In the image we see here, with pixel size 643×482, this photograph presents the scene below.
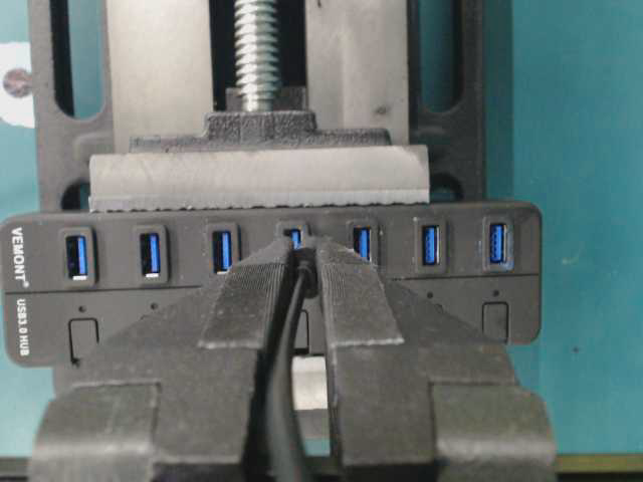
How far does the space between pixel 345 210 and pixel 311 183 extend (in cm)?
1.3

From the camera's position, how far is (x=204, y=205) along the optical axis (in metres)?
0.195

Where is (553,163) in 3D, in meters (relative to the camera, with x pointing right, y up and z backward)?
(0.092, 0.033, -0.255)

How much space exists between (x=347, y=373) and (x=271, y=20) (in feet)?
0.437

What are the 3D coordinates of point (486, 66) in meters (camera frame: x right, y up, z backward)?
(0.065, 0.069, -0.249)

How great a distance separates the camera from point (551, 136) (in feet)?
0.833

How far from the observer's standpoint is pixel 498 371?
0.104m

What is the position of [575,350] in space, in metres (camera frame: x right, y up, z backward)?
(0.104, -0.042, -0.264)

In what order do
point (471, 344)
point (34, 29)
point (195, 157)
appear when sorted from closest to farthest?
point (471, 344)
point (195, 157)
point (34, 29)

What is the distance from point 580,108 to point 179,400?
0.213m

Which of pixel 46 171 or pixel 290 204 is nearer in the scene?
pixel 290 204

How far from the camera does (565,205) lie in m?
0.257

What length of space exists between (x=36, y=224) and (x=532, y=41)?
7.44 inches

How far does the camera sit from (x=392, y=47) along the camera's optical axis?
21.6 cm

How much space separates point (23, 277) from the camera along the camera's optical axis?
0.629 ft

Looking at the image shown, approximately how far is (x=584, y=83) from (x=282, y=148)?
0.433ft

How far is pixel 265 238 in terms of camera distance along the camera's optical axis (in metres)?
0.195

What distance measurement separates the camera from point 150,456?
0.290ft

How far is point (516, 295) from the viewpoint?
20.2 centimetres

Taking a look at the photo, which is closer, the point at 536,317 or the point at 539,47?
the point at 536,317

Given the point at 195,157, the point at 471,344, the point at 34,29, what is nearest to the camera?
the point at 471,344

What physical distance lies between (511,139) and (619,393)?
11.5cm

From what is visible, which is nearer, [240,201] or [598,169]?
[240,201]
